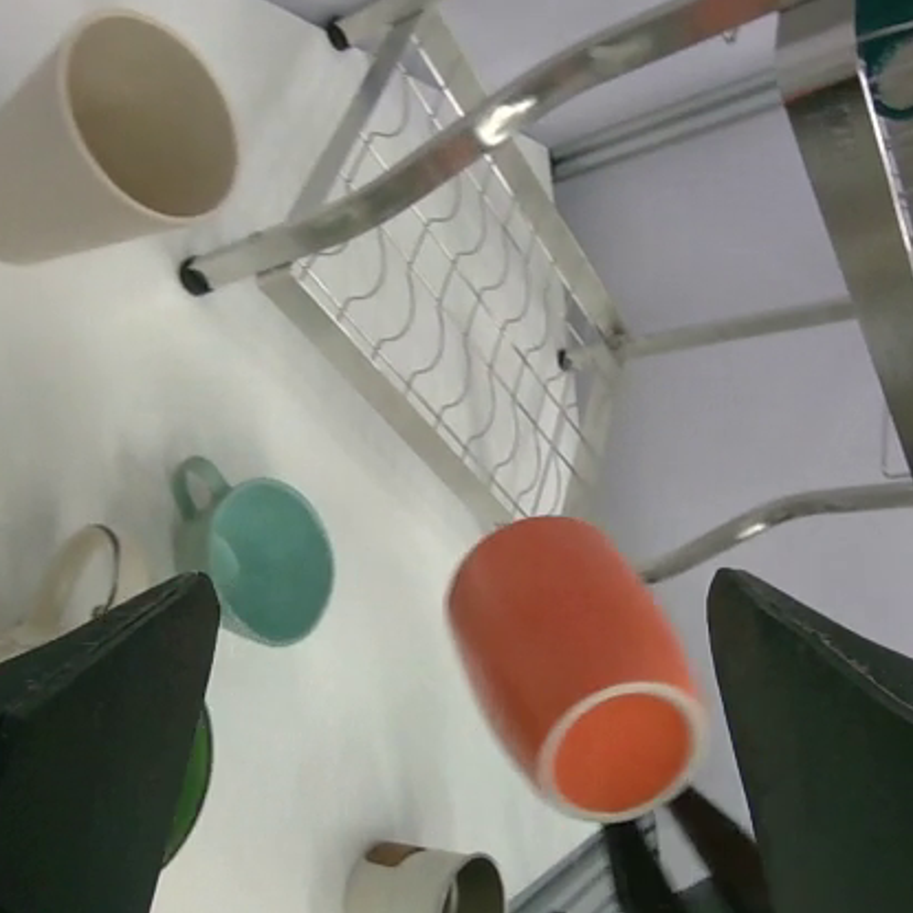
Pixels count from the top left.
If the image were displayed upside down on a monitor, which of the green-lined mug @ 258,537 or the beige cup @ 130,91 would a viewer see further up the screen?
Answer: the green-lined mug
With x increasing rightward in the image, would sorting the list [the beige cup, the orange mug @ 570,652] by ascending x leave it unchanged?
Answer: yes
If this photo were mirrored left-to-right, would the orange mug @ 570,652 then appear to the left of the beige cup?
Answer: yes
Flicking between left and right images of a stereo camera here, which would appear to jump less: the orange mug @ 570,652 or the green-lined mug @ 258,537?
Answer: the green-lined mug
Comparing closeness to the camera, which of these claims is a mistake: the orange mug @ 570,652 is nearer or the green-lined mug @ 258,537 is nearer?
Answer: the green-lined mug is nearer
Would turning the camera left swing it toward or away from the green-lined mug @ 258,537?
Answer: toward
